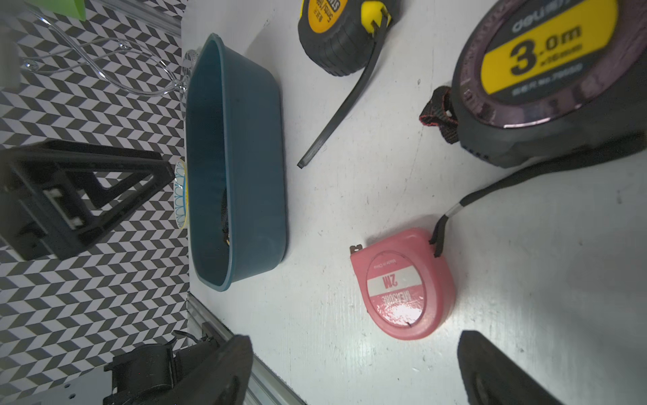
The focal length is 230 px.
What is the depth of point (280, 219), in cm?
22.6
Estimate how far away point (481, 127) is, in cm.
8.6
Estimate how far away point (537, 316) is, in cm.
10.3
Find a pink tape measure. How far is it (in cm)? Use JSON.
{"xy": [405, 280], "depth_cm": 12.7}
